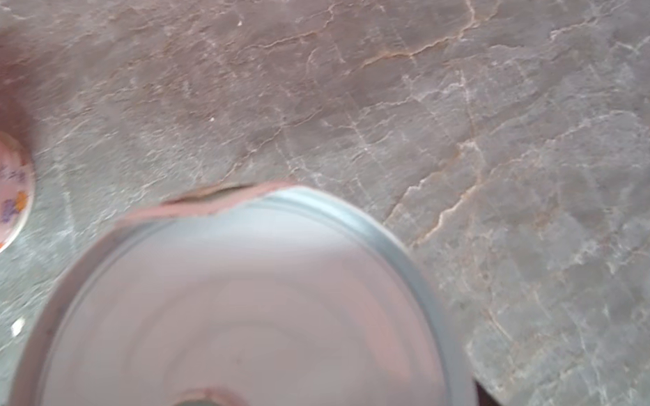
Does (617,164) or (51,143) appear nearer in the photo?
(51,143)

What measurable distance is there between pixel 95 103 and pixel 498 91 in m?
0.249

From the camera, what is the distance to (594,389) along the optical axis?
0.291 metres

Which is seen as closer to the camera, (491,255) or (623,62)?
(491,255)

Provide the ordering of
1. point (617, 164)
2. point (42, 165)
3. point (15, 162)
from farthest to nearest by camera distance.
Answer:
1. point (617, 164)
2. point (42, 165)
3. point (15, 162)

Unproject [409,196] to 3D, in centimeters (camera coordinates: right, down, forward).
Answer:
(4.7, -0.5, 28.8)

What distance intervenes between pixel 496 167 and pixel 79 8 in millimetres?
274

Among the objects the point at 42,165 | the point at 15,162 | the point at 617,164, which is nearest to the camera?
the point at 15,162

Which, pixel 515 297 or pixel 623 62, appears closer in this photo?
pixel 515 297

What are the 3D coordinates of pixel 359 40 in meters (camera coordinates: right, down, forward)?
(0.021, -0.097, 0.297)

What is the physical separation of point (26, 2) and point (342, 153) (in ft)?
0.725

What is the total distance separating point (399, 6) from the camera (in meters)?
0.305

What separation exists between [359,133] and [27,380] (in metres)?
0.242

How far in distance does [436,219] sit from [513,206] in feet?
0.153

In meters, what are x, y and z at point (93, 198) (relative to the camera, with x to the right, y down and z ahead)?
(-0.134, -0.002, 0.255)

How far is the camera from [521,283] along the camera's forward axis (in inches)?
11.51

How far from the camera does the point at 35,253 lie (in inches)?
9.64

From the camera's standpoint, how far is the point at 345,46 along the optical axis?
0.295 m

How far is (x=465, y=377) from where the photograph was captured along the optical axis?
76mm

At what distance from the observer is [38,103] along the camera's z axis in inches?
10.04

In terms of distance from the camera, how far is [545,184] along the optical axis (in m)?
0.304

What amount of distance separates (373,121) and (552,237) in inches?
4.61

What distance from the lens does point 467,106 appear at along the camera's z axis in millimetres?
302
